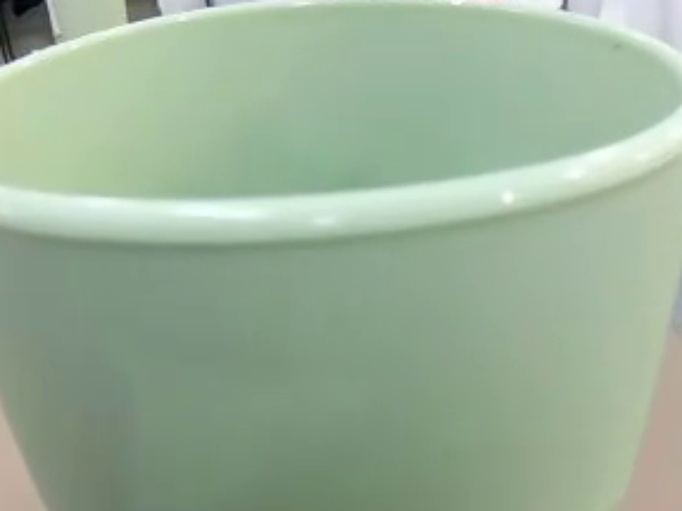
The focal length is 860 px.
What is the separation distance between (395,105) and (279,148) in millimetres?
17

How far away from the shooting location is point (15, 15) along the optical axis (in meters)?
3.71

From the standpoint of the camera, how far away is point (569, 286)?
0.06 meters

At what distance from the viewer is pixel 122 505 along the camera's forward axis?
0.222ft

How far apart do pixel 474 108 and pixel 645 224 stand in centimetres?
5.4

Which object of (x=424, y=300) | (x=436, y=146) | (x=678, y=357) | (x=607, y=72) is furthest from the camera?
(x=678, y=357)

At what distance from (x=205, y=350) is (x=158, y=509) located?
0.02m

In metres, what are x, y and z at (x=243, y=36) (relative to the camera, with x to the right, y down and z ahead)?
(-0.013, -0.030, 0.115)

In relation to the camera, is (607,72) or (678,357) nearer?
(607,72)

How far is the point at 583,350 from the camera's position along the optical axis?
6.2 cm

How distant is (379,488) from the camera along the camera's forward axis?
0.204ft

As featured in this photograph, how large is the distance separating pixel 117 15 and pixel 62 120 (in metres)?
0.81

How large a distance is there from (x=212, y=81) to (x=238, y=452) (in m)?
0.07

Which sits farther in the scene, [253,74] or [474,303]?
[253,74]

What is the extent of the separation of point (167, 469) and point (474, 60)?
0.227ft

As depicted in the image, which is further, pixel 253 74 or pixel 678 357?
pixel 678 357

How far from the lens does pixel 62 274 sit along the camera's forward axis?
0.182 ft

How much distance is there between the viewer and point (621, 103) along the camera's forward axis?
3.54 inches

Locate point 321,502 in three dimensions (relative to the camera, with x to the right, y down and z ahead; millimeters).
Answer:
(-1, 18, 63)

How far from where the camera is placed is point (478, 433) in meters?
0.06

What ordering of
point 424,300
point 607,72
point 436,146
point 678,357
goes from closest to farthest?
point 424,300
point 607,72
point 436,146
point 678,357

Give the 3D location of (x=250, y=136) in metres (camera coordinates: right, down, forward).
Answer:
(-0.012, -0.017, 0.119)

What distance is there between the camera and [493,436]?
2.43 inches
